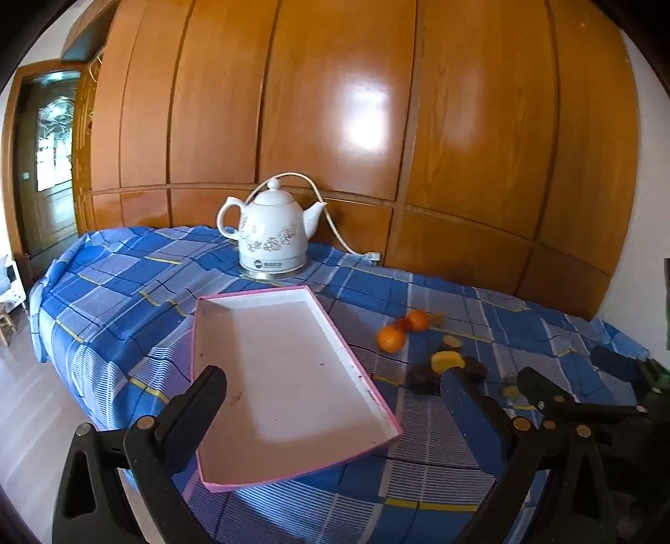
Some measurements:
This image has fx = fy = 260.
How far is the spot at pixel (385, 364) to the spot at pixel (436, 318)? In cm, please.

15.9 cm

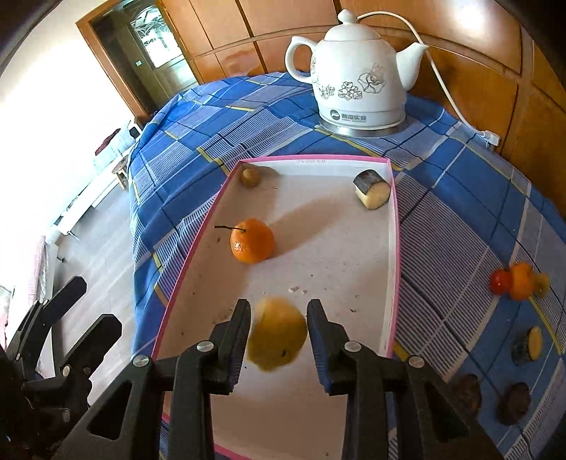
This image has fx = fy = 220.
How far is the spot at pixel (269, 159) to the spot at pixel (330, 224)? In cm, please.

11.5 cm

